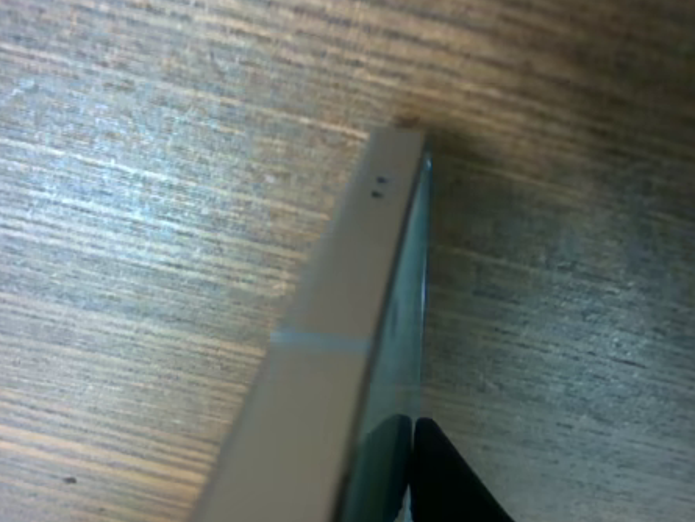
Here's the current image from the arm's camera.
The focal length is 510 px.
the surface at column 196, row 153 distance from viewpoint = 0.080 m.
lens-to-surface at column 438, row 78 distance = 0.068 m.
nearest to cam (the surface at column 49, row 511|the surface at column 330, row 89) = The surface at column 330, row 89.
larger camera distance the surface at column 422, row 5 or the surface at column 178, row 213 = The surface at column 178, row 213.
